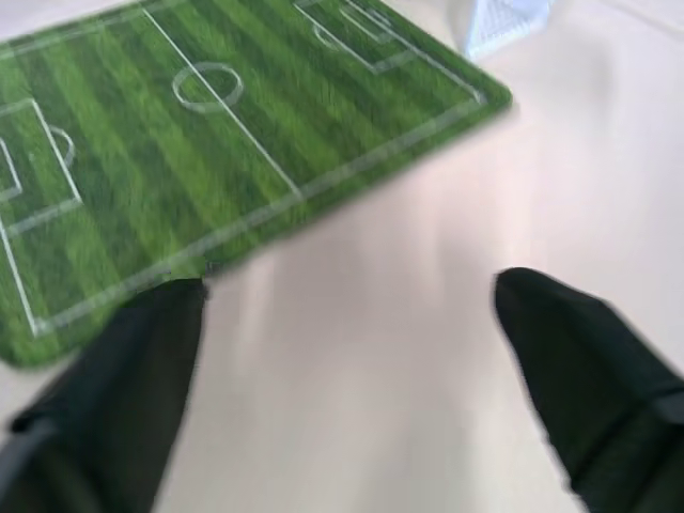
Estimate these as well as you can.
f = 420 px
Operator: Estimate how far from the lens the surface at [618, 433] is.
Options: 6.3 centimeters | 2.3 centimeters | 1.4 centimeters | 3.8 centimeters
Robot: 6.3 centimeters
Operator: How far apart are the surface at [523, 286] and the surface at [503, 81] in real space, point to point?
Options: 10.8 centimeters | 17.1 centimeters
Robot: 17.1 centimeters
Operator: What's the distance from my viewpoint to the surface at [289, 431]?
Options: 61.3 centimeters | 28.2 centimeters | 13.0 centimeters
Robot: 13.0 centimeters
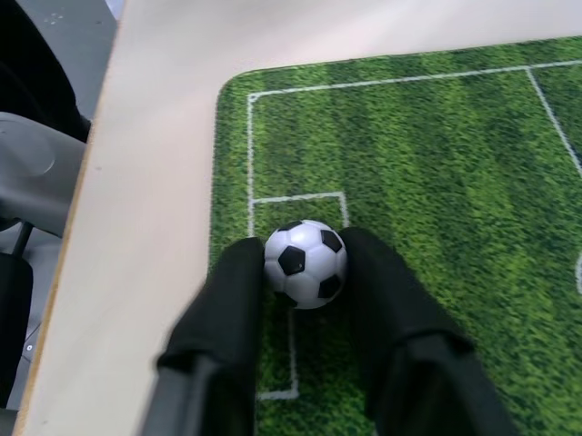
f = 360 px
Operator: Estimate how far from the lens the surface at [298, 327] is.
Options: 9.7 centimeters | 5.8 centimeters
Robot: 9.7 centimeters
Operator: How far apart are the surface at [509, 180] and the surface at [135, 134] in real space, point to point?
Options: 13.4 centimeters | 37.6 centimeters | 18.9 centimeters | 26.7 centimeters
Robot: 13.4 centimeters
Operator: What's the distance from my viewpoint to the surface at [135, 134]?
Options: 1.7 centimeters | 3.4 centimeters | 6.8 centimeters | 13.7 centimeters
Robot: 13.7 centimeters
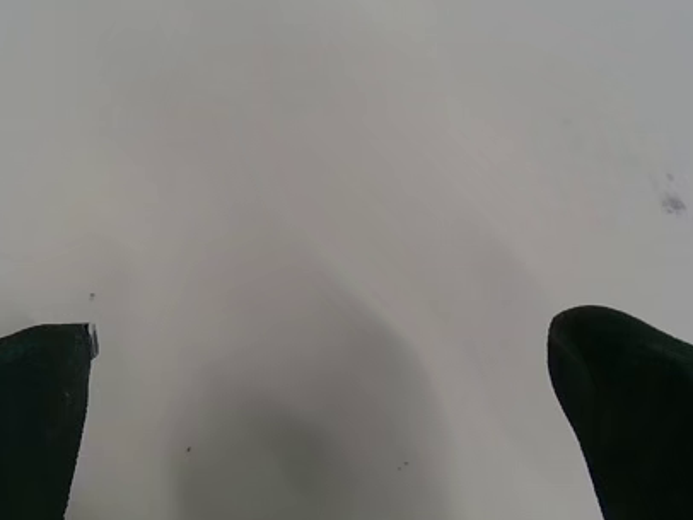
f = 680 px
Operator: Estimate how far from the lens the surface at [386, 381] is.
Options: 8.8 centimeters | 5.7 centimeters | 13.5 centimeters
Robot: 13.5 centimeters
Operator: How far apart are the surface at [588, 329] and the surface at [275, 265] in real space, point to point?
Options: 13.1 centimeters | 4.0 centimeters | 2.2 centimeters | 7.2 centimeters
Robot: 7.2 centimeters
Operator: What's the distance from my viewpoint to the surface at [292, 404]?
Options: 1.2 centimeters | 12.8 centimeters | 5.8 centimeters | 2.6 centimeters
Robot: 12.8 centimeters
